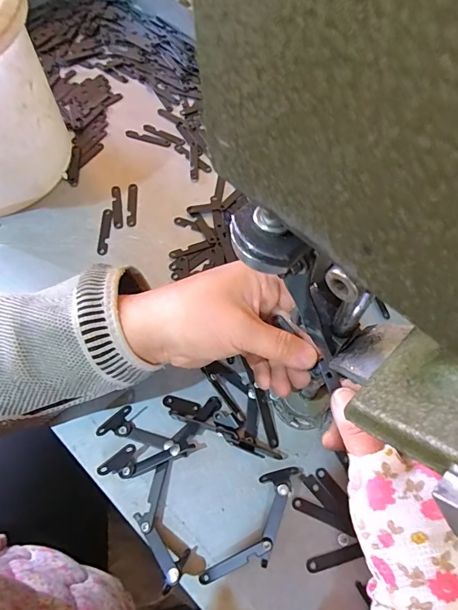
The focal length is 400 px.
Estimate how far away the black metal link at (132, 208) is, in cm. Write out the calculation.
Endpoints: (133, 184), (131, 227)
Actual span ≈ 4.3 cm
Apparent span = √((133 - 131)² + (227 - 184)²) = 43 px
Depth = focal length × actual span / apparent span = 400 × 4.3 / 43 = 40.0 cm
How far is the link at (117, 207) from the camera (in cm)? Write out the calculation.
Endpoints: (115, 186), (118, 229)
Actual span ≈ 4.2 cm
Apparent span = √((118 - 115)² + (229 - 186)²) = 43 px
Depth = focal length × actual span / apparent span = 400 × 4.2 / 43 = 39.1 cm
